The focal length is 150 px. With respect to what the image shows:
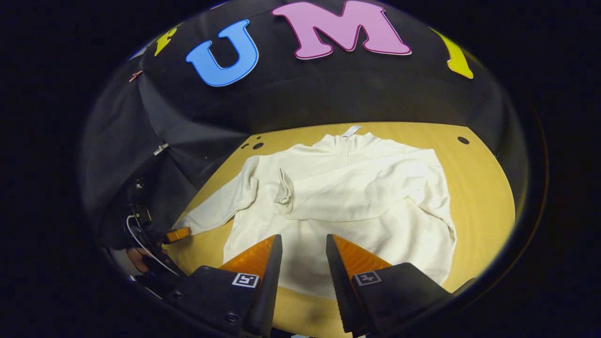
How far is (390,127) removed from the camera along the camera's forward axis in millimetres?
491

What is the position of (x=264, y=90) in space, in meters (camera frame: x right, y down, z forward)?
(-0.140, -0.358, 0.488)

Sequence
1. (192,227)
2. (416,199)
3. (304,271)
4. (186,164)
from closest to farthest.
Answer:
(304,271), (416,199), (192,227), (186,164)

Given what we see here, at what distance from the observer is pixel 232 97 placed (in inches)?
20.81

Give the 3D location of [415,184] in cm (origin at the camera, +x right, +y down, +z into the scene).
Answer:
(23.8, 2.7, 24.9)

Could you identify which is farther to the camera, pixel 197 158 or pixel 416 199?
pixel 197 158

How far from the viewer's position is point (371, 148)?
0.419 meters

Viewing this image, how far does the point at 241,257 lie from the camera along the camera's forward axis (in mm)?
94

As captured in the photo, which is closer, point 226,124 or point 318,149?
point 318,149

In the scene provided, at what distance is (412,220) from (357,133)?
0.401 m

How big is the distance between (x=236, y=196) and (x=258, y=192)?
0.227 feet

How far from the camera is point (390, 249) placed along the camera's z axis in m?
0.190

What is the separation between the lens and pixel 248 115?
622 millimetres

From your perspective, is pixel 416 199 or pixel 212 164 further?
pixel 212 164

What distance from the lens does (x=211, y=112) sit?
58.6 centimetres

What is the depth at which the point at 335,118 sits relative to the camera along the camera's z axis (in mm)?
575

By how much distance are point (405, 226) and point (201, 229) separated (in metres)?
0.521

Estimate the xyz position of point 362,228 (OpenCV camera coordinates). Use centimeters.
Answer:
(11.2, 11.6, 24.7)

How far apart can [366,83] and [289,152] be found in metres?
0.397

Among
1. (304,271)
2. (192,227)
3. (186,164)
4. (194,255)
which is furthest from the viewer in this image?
(186,164)

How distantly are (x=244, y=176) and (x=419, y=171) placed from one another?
1.619 feet

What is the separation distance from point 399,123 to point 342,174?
1.326 feet

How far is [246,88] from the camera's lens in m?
0.486
